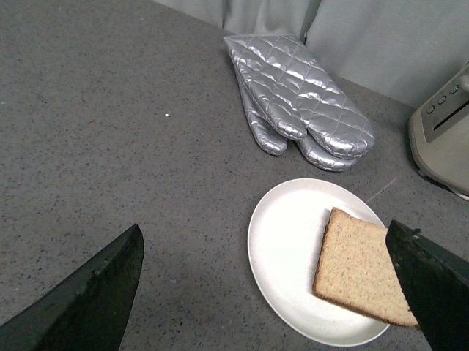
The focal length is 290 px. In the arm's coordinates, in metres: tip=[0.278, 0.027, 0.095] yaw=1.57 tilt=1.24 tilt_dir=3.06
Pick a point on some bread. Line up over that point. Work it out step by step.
Bread: at (355, 277)
Going straight down, the gripper lands at: (186, 347)
Gap right in the image ≈ 0.173 m
Gap up in the image ≈ 0.072 m
Image right, in the arm's axes = (cos(yaw), sin(yaw)) = (cos(1.57), sin(1.57)) = (0.001, 1.000)
Image up, in the arm's axes = (-sin(yaw), cos(yaw)) = (-1.000, 0.001)
Move = gap right × image right + gap up × image up = 0.173 × (0.001, 1.000) + 0.072 × (-1.000, 0.001) = (-0.072, 0.173) m
New position = tip + move = (0.278, 0.027) + (-0.072, 0.173) = (0.206, 0.200) m
Distance to move = √((-0.072)² + 0.173²) = 0.187 m
Lined up before moving (within 0.02 m)? 0.187 ≥ 0.02, so no
